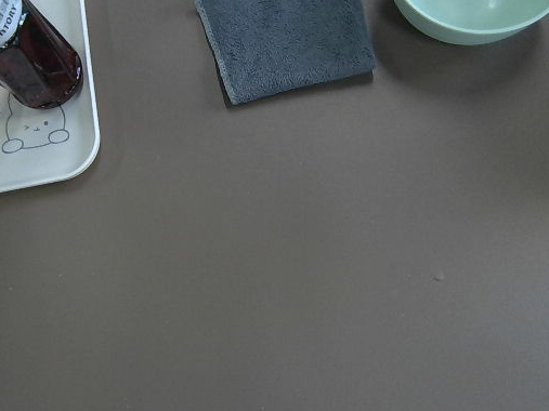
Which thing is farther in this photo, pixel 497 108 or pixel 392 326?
pixel 497 108

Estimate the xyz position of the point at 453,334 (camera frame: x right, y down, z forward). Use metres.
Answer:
(0.130, 0.094, 0.374)

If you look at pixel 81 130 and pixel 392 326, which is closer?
pixel 392 326

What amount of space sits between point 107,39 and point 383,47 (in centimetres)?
23.7

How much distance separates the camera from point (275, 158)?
1.326 feet

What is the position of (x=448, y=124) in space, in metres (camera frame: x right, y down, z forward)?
(0.138, -0.064, 0.403)

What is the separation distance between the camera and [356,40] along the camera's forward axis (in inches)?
15.96

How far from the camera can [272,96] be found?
414 mm

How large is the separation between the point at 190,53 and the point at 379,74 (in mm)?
160

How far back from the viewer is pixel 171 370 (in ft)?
1.240

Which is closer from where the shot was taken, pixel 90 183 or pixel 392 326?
pixel 392 326

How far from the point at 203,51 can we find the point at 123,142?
0.103 m

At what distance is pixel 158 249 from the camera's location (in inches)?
15.54

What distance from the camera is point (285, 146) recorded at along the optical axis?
1.331 feet

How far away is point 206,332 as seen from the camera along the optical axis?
382 mm

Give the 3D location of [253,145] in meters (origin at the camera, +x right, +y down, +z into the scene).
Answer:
(-0.017, -0.049, 0.407)

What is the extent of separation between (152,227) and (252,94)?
0.135m

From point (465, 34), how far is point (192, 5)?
8.87 inches

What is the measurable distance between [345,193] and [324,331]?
10.7cm

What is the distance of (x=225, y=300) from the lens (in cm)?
38.5

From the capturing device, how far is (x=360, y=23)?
411 millimetres
